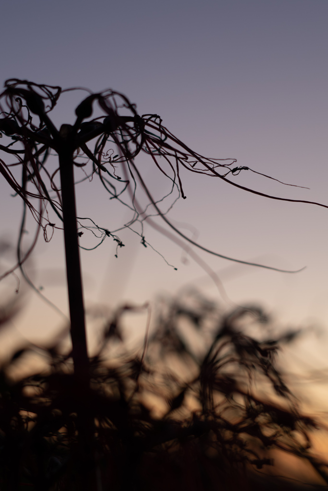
(1) The seed pod at (31, 100): how wide?
Solution: 0.006 metres
(2) how wide the plant stem at (74, 267) is?
Solution: 0.006 metres
(3) Check the length of the seed pod at (31, 100).
Solution: 0.016 metres
